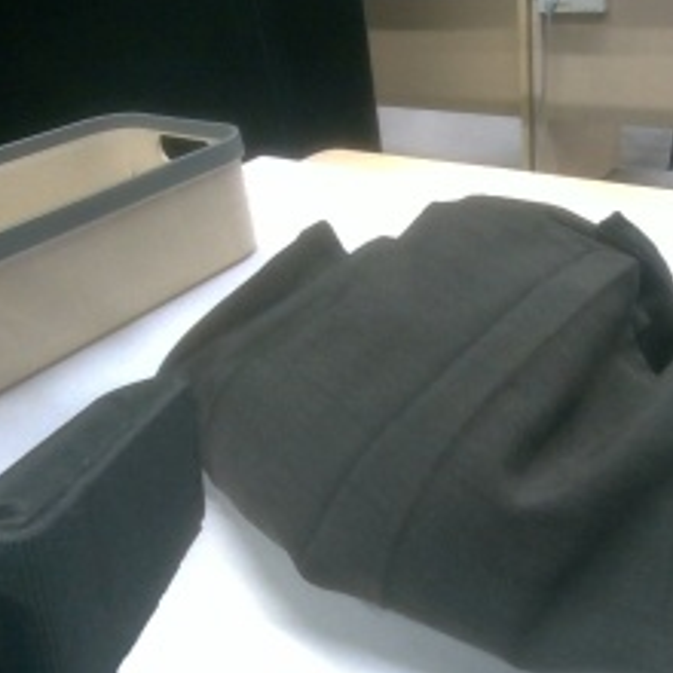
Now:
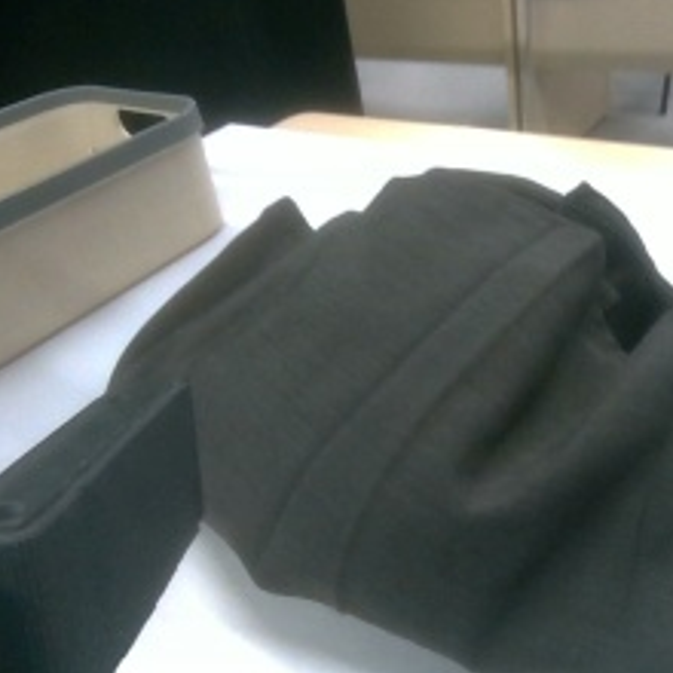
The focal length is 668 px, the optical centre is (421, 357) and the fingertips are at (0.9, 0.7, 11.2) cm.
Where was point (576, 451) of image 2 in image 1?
[620, 452]
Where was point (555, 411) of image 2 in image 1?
[592, 421]
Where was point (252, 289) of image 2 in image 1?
[294, 301]
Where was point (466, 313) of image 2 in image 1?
[510, 324]
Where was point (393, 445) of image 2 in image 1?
[442, 442]
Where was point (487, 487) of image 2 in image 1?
[535, 484]
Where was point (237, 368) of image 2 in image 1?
[283, 371]
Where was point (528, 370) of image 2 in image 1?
[569, 378]
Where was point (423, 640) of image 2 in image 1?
[466, 635]
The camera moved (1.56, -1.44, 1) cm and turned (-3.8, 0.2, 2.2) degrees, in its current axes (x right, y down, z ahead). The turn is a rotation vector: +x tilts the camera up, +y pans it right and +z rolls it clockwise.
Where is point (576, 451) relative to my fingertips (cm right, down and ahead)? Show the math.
Same point in image 1: (620, 452)
Lens distortion: small
With the camera's turn undone = (620, 452) rotated by (3.8, -0.2, -2.2) degrees = (619, 400)
Disparity in y = 400 - 451 = -51 px
Pixels from centre = 400 - 357 = 43 px
Depth = (focal length × move down - pixels from centre × move ahead) / disparity = (668 × (-1.44) - 43 × 1) / (-51) = (-961.92 - 43) / (-51) = -1004.92 / (-51) = 19.7 cm
Right of the camera = (x - centre x) × depth / focal length = (576 - 421) × 19.7 / 668 = 4.6 cm
Down from the camera = (y - centre y) × depth / focal length = (451 - 357) × 19.7 / 668 = 2.8 cm
Offset = (right, down, depth) - fingertips = (4.6, 2.8, 19.7) - (0.9, 0.7, 11.2) = (3.7, 2.1, 8.5) cm
Would the fingertips close on that exact spot? no
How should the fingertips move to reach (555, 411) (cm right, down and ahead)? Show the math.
Same point in image 1: (592, 421)
Lens distortion: small
With the camera's turn undone = (592, 421) rotated by (3.8, -0.2, -2.2) degrees = (590, 370)
Disparity in y = 370 - 411 = -41 px
Pixels from centre = 370 - 357 = 13 px
Depth = (focal length × move down - pixels from centre × move ahead) / disparity = (668 × (-1.44) - 13 × 1) / (-41) = (-961.92 - 13) / (-41) = -974.92 / (-41) = 23.8 cm
Right of the camera = (x - centre x) × depth / focal length = (555 - 421) × 23.8 / 668 = 4.8 cm
Down from the camera = (y - centre y) × depth / focal length = (411 - 357) × 23.8 / 668 = 1.9 cm
Offset = (right, down, depth) - fingertips = (4.8, 1.9, 23.8) - (0.9, 0.7, 11.2) = (3.9, 1.2, 12.6) cm
Would the fingertips close on that exact spot? no
